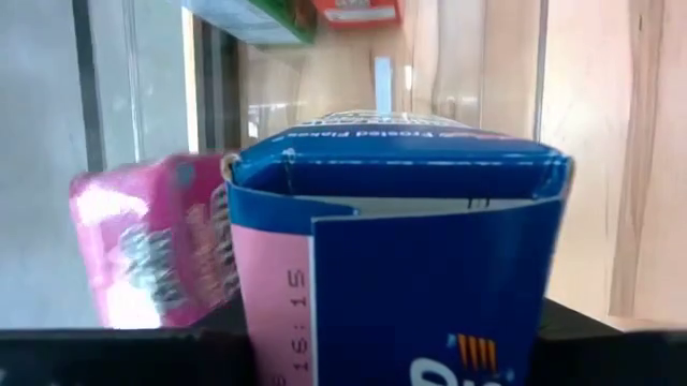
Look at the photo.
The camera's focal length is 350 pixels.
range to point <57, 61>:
1.309 m
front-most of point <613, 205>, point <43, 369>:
point <43, 369>
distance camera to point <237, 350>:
0.048 m
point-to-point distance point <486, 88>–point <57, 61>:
1.684 m
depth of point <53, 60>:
1.313 m
